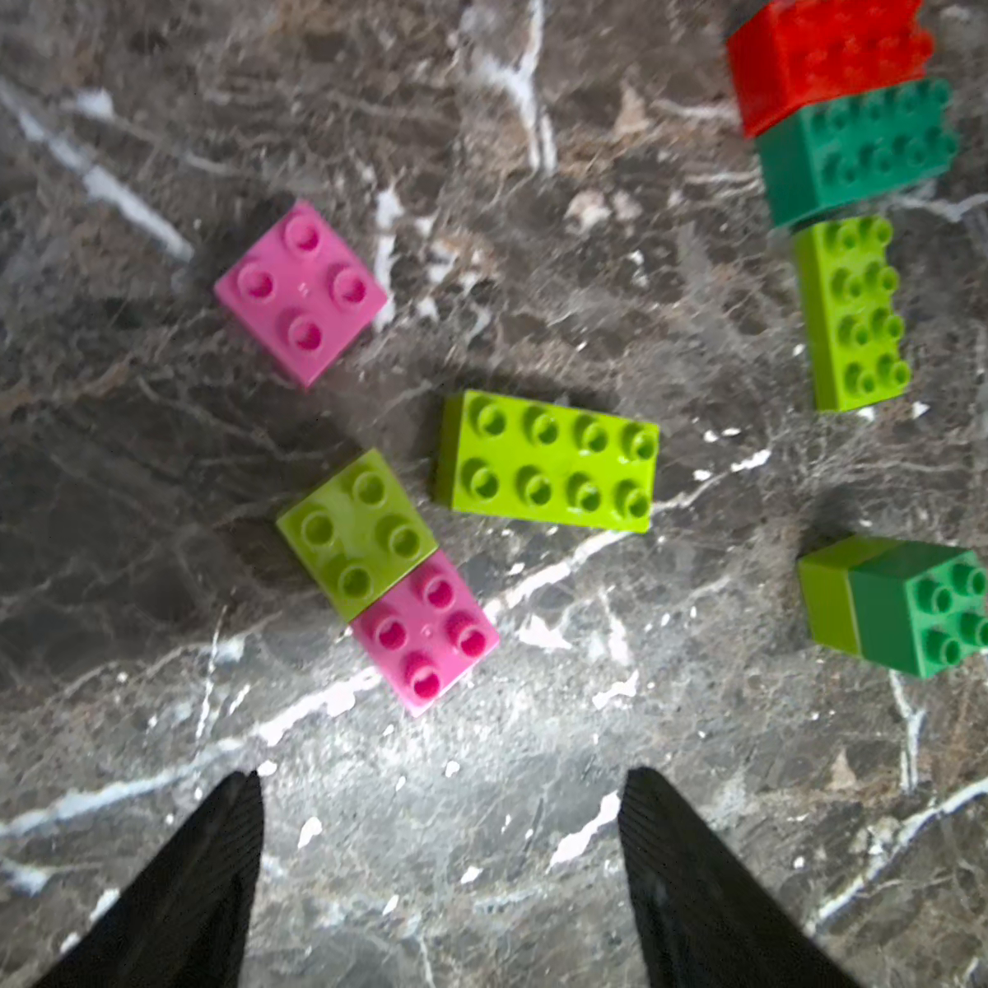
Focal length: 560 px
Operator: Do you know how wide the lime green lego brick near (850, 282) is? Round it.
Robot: Roughly 0.03 metres.
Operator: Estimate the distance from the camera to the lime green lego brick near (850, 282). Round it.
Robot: Roughly 0.20 metres.
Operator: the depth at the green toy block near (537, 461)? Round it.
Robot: Roughly 0.16 metres.
